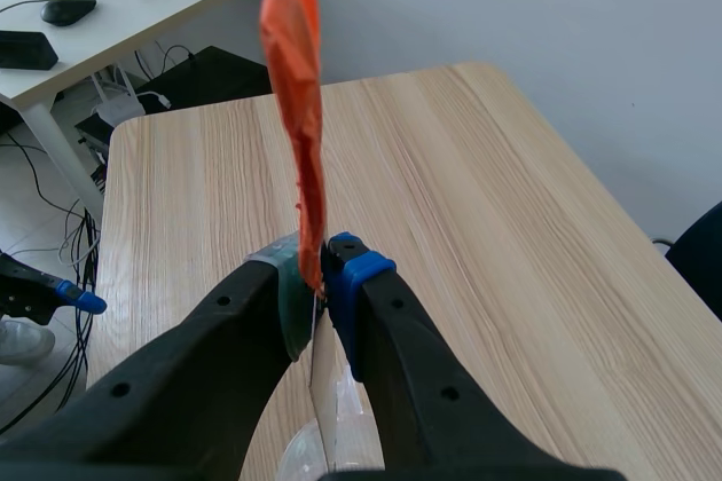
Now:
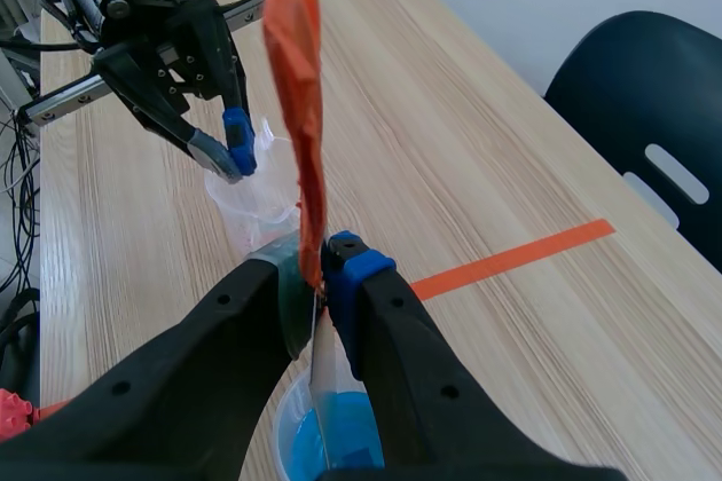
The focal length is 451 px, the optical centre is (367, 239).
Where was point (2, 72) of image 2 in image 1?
[73, 174]
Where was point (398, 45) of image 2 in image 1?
[498, 191]
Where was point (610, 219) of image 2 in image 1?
out of view
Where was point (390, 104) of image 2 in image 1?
[492, 286]
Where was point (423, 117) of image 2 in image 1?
[534, 308]
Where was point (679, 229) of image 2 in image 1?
out of view
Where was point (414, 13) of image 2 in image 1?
[515, 142]
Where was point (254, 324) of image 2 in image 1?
on the gripper
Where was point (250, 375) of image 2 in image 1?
on the gripper
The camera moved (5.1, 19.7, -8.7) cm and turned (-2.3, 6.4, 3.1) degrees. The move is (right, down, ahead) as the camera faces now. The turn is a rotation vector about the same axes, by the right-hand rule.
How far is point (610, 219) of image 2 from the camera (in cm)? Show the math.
Match in image 1: out of view, so can't triangulate
Depth ~ 47.1 cm
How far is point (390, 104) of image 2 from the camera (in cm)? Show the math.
Match in image 1: (492, 286)
Lens distortion: small
With the camera's turn undone = (492, 286) rotated by (2.3, -6.4, -3.1) degrees = (441, 262)
Parallax in y = 262 - 104 = 158 px
Pixels from centre = 262 - 239 = 23 px
Depth = (focal length * move down - pixels from centre * move ahead) / parallax = (451 * 19.7 - 23 * (-8.7)) / 158 = (8884.7 - (-200.1)) / 158 = 9084.8 / 158 = 57.5 cm
